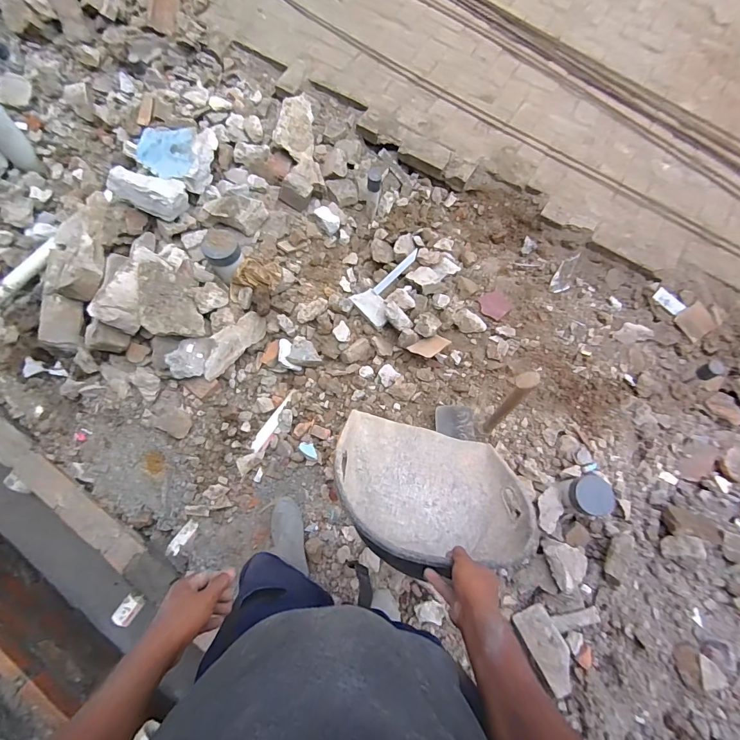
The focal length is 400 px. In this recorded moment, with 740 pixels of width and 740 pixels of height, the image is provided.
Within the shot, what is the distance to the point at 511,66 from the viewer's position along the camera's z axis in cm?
185.7

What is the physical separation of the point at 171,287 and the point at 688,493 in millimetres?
1959

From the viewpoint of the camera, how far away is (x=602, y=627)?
121.4 centimetres

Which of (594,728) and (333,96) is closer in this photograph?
(594,728)

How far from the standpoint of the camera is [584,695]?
116.1cm

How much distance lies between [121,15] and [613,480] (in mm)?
2783

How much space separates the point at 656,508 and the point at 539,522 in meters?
0.49

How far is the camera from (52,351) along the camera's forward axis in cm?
140.9

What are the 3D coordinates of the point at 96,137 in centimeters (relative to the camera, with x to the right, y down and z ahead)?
(-123.3, -105.1, 179.0)

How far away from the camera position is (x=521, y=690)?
0.40m

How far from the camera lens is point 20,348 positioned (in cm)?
156.9

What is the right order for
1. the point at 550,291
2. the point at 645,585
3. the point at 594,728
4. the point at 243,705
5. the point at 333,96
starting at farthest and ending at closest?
the point at 333,96 > the point at 550,291 > the point at 645,585 > the point at 594,728 > the point at 243,705

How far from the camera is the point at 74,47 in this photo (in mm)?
1739

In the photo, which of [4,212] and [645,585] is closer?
[645,585]

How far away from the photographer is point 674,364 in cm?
152.4

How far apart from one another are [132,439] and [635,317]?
193.9cm

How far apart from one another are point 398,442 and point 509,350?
77.1cm

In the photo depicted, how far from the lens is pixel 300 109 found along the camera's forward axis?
1.60 metres

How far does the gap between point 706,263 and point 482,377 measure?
3.369 feet

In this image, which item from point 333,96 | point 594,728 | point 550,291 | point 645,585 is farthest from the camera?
point 333,96

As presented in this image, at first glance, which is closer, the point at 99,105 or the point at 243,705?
the point at 243,705

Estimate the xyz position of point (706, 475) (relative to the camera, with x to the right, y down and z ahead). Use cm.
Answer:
(122.5, 38.5, 144.6)

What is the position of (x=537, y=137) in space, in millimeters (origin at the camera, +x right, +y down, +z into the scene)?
(726, -1004, 1715)
